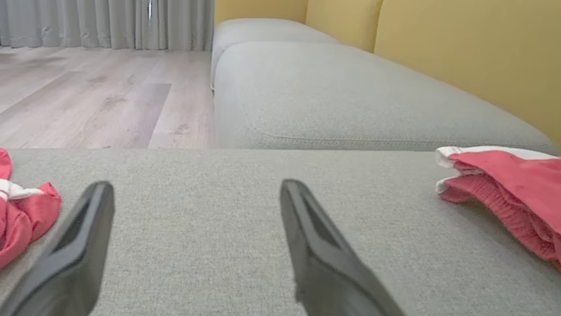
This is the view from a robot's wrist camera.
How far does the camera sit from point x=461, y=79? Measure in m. Point x=461, y=79 sits about 1.185 m away.
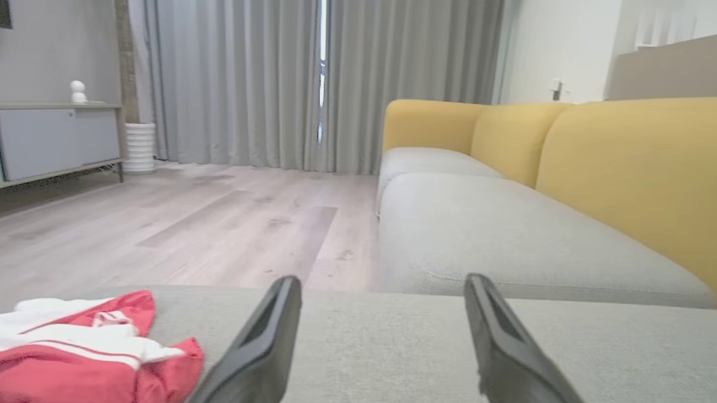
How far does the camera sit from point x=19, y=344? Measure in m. Point x=19, y=344 sits about 0.262 m away.
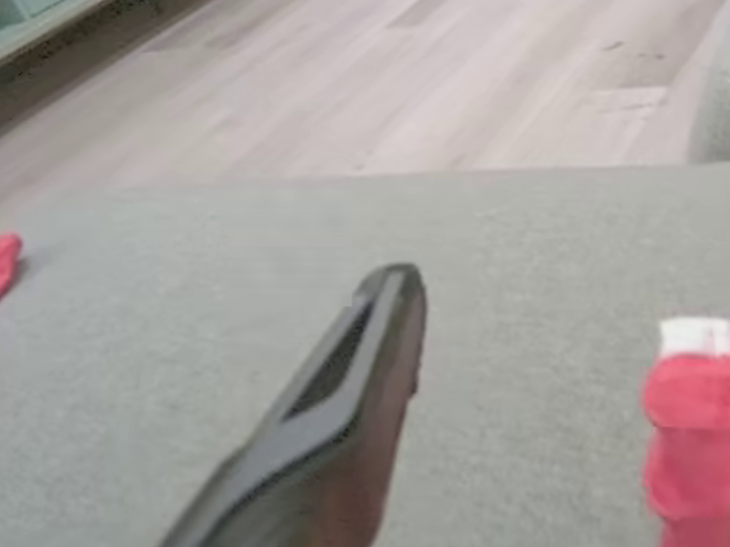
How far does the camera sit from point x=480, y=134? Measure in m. Point x=480, y=134 sits about 1.335 m away.
